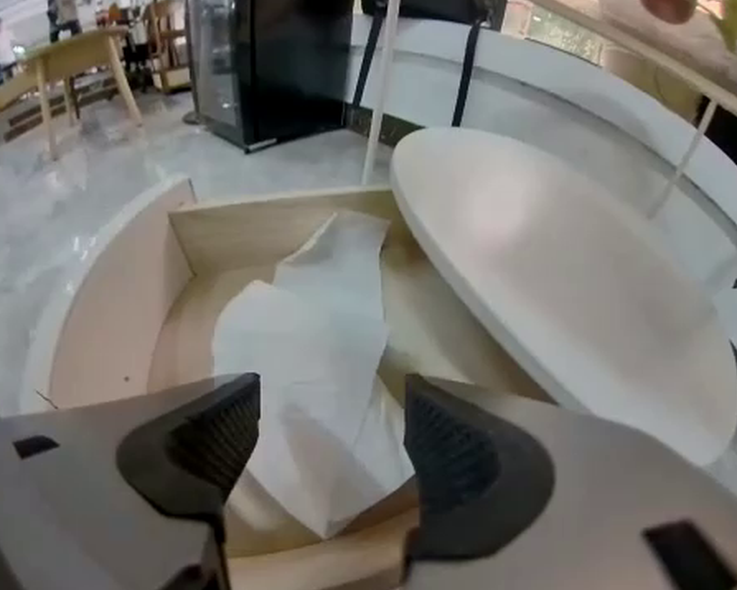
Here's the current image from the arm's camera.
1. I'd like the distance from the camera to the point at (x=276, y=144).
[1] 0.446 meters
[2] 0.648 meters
[2]
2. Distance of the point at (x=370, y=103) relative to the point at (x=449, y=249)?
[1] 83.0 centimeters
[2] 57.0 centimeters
[1]
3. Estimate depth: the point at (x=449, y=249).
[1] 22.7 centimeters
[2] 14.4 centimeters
[2]
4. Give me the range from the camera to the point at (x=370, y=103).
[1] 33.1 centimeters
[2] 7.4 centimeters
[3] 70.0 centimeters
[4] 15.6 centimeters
[3]
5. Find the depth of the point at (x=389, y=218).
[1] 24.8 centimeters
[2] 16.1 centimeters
[1]
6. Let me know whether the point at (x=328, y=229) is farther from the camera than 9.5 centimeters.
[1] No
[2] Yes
[2]
